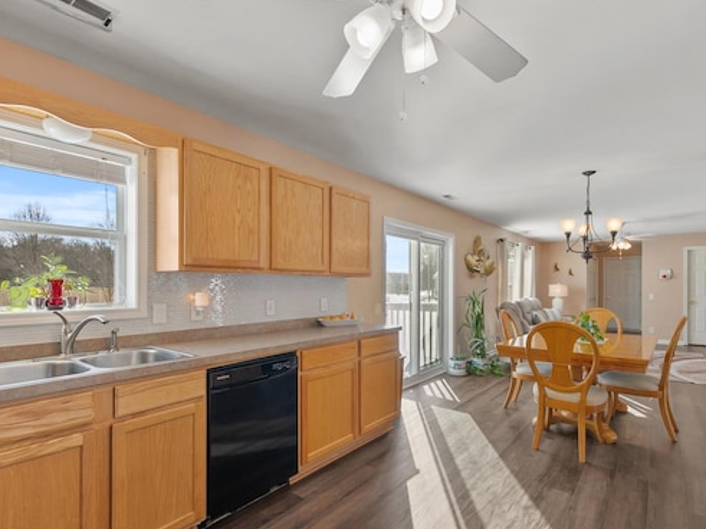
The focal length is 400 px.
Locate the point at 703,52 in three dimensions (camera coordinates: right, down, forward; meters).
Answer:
(1.70, -1.02, 2.01)

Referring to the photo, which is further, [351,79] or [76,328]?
[76,328]

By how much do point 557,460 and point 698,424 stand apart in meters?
1.82

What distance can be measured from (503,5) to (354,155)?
6.55 ft

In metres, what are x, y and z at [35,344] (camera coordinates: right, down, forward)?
(-1.57, 0.40, 1.98)

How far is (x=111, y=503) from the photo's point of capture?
5.49ft

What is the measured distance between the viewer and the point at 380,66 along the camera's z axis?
2193mm

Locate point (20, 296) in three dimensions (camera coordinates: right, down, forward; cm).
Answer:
(-165, 16, 201)

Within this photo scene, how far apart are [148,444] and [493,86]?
2581 mm

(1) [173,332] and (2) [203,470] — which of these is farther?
(1) [173,332]

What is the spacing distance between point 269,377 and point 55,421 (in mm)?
1045

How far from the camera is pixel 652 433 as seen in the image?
11.1 feet

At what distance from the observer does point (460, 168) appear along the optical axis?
156 inches

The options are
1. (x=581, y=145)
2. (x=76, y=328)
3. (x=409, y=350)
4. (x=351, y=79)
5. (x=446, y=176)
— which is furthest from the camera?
(x=409, y=350)

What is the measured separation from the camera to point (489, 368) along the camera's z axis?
567cm

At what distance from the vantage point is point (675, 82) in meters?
2.30

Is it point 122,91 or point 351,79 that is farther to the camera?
point 122,91

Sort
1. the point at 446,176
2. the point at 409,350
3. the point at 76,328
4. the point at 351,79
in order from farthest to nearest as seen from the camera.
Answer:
the point at 409,350 → the point at 446,176 → the point at 76,328 → the point at 351,79

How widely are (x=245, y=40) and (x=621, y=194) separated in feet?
15.8

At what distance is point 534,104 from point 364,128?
114cm

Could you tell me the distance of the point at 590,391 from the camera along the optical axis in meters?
3.13

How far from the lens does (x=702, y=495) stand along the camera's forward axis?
2382mm

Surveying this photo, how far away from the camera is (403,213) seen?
4.82 metres
